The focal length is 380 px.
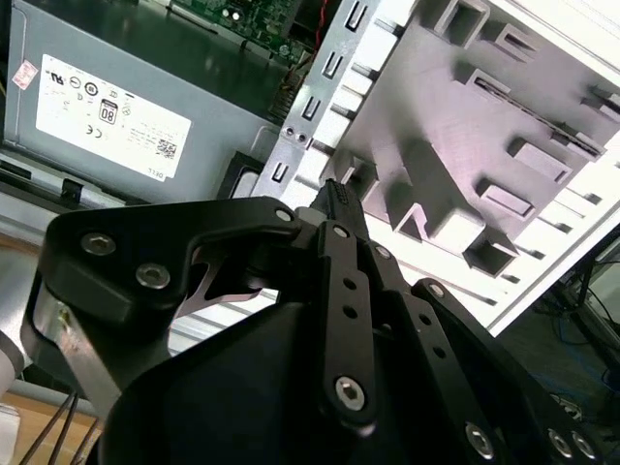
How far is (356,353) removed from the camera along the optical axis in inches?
2.87

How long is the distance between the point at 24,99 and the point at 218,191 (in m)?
0.112

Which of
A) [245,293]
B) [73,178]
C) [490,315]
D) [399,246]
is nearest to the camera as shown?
[245,293]

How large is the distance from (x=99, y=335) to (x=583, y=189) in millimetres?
451

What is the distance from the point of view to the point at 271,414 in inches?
2.48

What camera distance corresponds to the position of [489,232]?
15.28 inches

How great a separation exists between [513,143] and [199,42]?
293 mm

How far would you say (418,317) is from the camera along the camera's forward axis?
0.095m

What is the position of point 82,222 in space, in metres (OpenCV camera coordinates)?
(-0.046, -0.002, 0.078)

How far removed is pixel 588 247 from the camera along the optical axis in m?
0.420

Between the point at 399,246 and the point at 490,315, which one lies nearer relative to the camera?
the point at 399,246

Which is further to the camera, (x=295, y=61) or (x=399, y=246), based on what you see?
(x=399, y=246)

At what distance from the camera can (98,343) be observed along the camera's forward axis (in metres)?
0.069

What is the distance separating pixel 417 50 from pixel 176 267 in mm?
310

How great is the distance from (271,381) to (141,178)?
187mm

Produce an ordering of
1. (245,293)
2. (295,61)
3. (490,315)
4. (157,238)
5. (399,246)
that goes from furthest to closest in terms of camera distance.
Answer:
(490,315)
(399,246)
(295,61)
(245,293)
(157,238)

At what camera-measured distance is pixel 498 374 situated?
3.65 inches

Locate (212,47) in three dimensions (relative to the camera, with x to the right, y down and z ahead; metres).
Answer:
(-0.079, -0.149, 0.312)

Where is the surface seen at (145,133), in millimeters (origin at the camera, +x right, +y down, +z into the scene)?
(-89, -53, 208)

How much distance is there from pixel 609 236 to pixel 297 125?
1285 mm

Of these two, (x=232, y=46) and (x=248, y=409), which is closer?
(x=248, y=409)

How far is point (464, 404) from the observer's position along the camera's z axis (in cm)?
7.1

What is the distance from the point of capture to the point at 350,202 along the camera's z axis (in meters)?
0.149
